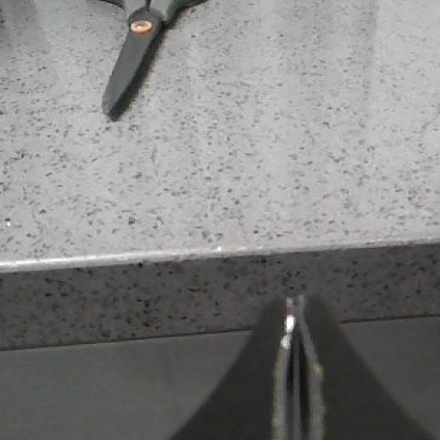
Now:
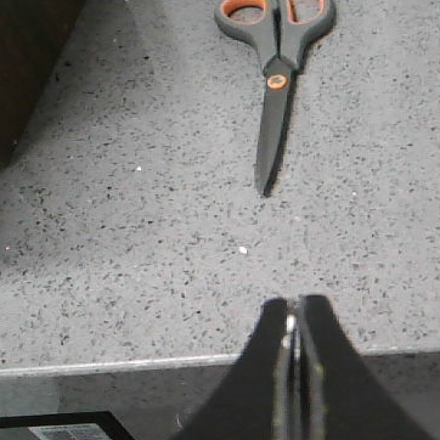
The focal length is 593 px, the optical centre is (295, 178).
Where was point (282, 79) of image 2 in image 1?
[147, 24]
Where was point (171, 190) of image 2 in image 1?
[0, 113]
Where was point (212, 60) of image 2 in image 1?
[74, 14]
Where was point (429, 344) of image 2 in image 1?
[283, 244]
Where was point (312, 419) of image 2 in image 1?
on the gripper
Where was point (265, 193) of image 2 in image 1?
[113, 118]
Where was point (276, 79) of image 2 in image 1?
[141, 24]
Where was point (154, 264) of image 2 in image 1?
out of view
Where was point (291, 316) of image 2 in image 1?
on the gripper
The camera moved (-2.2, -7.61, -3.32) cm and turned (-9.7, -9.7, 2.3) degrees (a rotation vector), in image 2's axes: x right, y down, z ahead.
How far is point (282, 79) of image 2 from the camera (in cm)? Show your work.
In image 1: (147, 24)
Lens distortion: small
With the camera's turn undone = (147, 24) rotated by (9.7, 9.7, -2.3) degrees = (237, -79)
Shift in y = -79 − 79 = -158 px
Pixels from centre = -79 − 178 = -257 px
Depth = (focal length × move down − pixels from centre × move ahead) ÷ shift = (593 × (-7.61) − (-257) × (-3.32)) ÷ (-158) = (-4512.73 − 853.24) ÷ (-158) = -5365.97 ÷ (-158) = 34.0 cm
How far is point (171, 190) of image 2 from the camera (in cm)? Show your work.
In image 1: (0, 113)
Lens distortion: small
With the camera's turn undone = (0, 113) rotated by (9.7, 9.7, -2.3) degrees = (106, 26)
Shift in y = 26 − 190 = -164 px
Pixels from centre = 26 − 178 = -152 px
Depth = (focal length × move down − pixels from centre × move ahead) ÷ shift = (593 × (-7.61) − (-152) × (-3.32)) ÷ (-164) = (-4512.73 − 504.64) ÷ (-164) = -5017.37 ÷ (-164) = 30.6 cm
